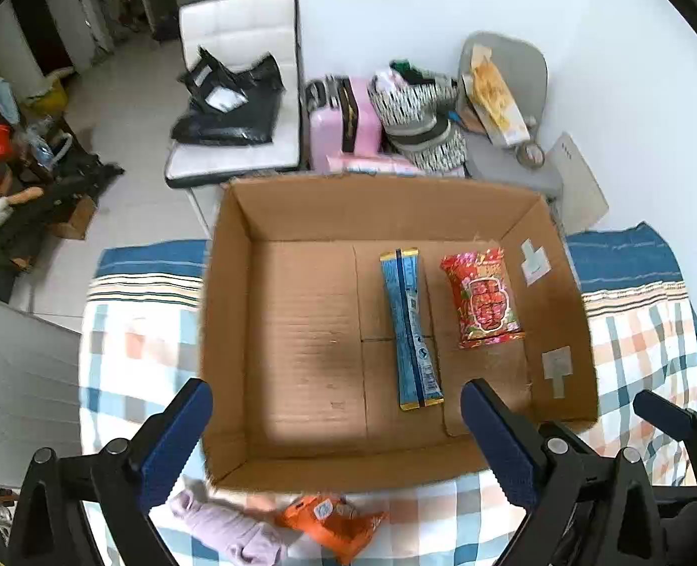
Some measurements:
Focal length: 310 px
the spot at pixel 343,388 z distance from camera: 29 cm
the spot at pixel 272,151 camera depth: 83 cm
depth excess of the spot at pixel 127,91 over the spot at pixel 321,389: 137 cm
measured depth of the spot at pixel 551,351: 28 cm
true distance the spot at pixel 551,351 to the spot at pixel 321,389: 25 cm
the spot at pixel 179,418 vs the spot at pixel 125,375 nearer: the spot at pixel 179,418
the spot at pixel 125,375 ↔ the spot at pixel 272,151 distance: 74 cm
